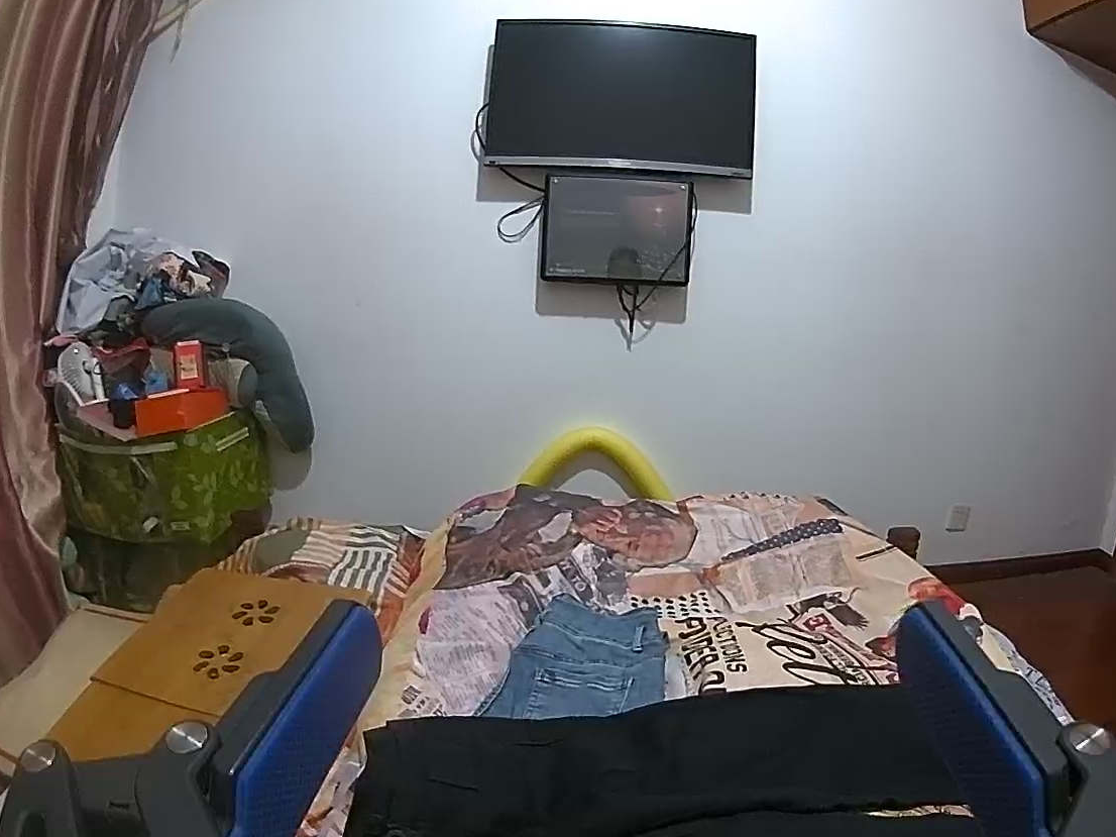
real distance the wooden lap desk @ (213,663) to the bed @ (798,578) (millimeters) = 845
the smaller screen @ (619,229) span across (millimeters) = 401
lens-to-bed @ (798,578) distance (millimeters) = 891
true distance the smaller screen @ (619,229) to the television @ (622,93) (millimeters) = 382
